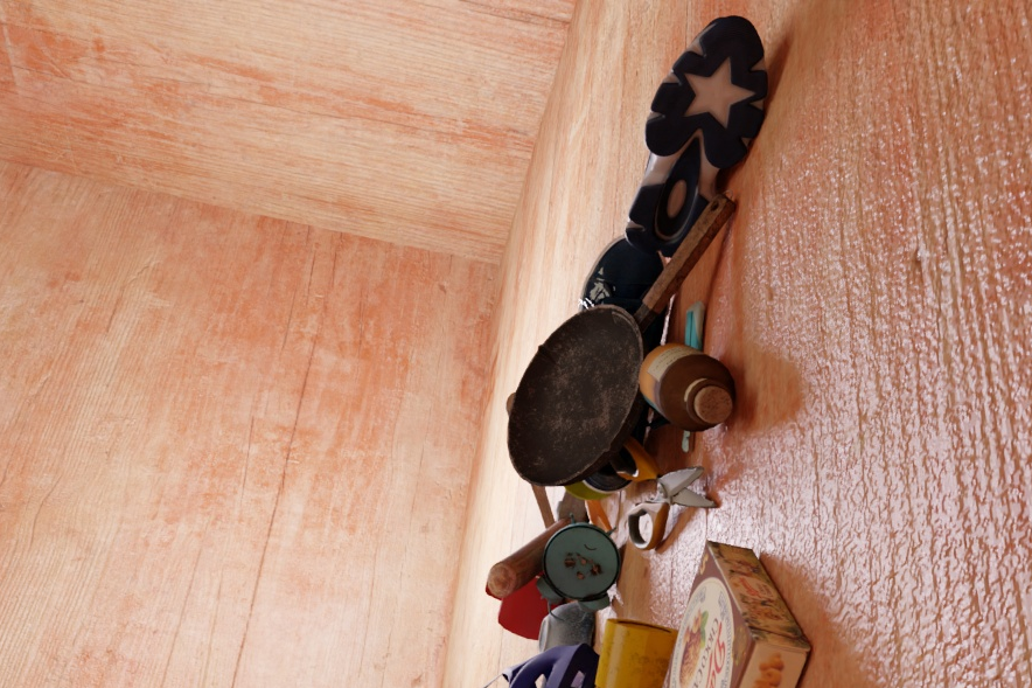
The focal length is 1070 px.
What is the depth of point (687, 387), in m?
0.905
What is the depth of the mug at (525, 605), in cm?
151.3
